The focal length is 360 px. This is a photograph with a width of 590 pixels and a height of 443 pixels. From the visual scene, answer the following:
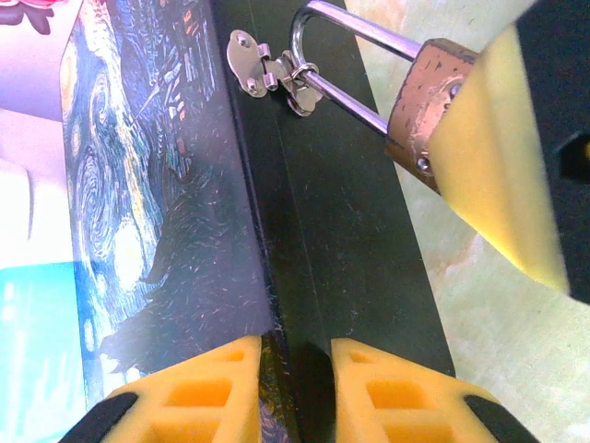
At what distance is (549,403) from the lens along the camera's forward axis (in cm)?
11.9

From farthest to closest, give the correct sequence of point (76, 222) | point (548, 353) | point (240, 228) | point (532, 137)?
point (76, 222)
point (548, 353)
point (240, 228)
point (532, 137)

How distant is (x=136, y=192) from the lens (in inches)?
6.00

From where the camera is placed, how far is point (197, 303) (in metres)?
0.114

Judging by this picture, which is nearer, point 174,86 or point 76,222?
point 174,86

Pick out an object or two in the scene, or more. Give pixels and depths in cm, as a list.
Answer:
- box [147, 185]: 14.3 cm

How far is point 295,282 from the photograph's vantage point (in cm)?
9.3

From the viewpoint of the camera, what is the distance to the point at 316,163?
117mm

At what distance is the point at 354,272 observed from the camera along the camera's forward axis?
114 millimetres

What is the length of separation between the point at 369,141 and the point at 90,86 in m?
0.160

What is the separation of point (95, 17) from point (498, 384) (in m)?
0.251

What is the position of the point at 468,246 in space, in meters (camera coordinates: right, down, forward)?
(0.066, 0.010, 0.137)

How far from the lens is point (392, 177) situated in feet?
0.493

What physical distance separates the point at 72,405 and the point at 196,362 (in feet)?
1.039

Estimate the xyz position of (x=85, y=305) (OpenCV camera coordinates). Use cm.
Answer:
(-12.3, 4.9, 21.0)

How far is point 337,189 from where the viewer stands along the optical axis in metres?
0.122

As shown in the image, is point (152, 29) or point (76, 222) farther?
point (76, 222)

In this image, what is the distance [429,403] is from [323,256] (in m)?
0.050
